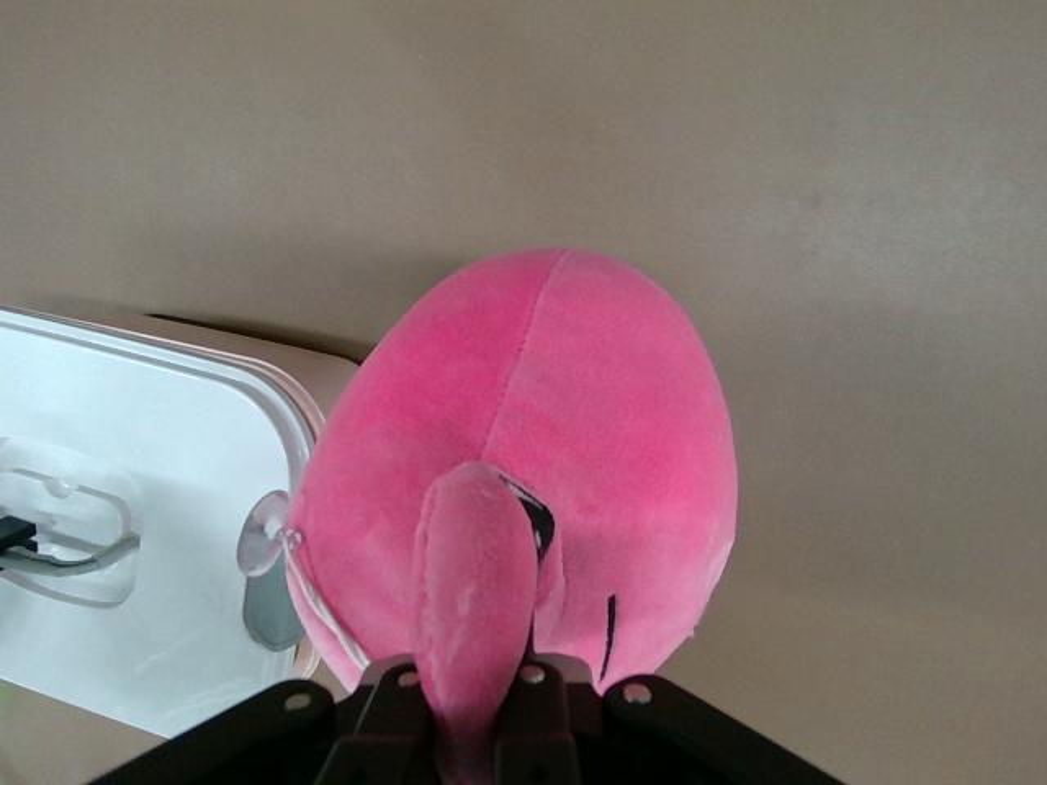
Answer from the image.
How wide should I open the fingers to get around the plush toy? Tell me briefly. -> I'd put it at 6.2 in.
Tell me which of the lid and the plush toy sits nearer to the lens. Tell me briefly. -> It looks like the plush toy is nearer.
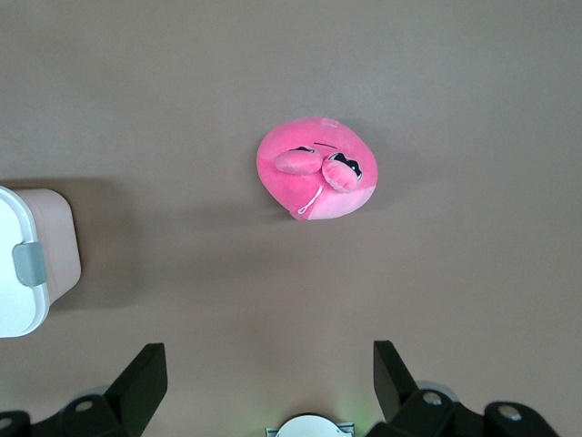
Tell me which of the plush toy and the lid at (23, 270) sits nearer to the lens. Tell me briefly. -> It looks like the plush toy is nearer.
